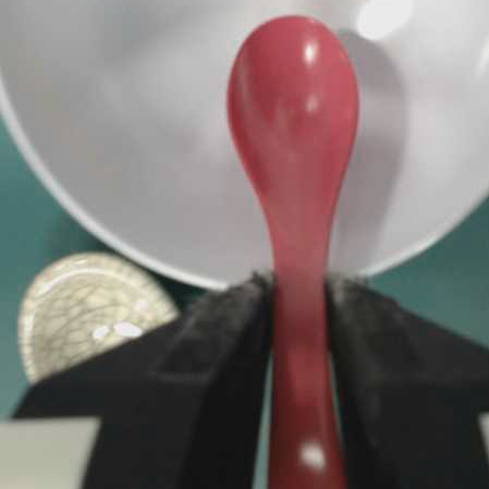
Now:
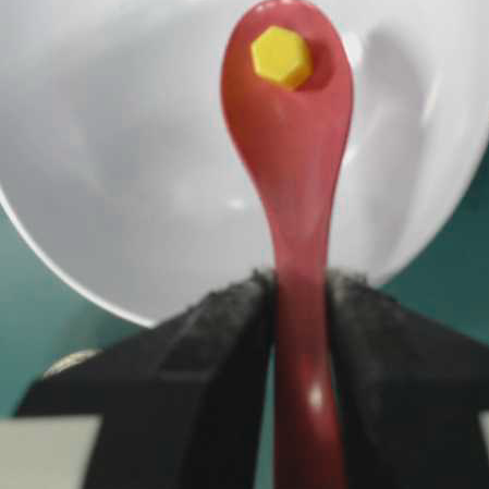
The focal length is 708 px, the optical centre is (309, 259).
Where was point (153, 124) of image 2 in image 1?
[164, 17]
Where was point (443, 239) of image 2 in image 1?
hidden
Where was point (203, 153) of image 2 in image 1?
[216, 54]
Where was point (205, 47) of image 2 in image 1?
out of view
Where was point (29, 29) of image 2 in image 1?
out of view
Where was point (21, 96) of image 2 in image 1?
out of view
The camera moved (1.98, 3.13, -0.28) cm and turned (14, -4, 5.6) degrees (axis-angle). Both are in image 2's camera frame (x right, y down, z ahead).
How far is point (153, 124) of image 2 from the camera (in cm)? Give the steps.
Match in image 1: (164, 17)
Lens distortion: small
Corrected for the turn = (164, 17) rotated by (-14, 4, -5.6) degrees = (207, 212)
Shift in y = 212 − 124 = 88 px
Pixels from centre = 212 − 259 = -47 px
Depth = (focal length × move down − pixels from centre × move ahead) / shift = (708 × 3.13 − (-47) × (-0.28)) / 88 = (2216.04 − 13.16) / 88 = 2202.88 / 88 = 25.0 cm
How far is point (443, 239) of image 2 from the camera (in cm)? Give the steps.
Match in image 1: hidden, so can't triangulate
Estimated depth ≈ 24.9 cm
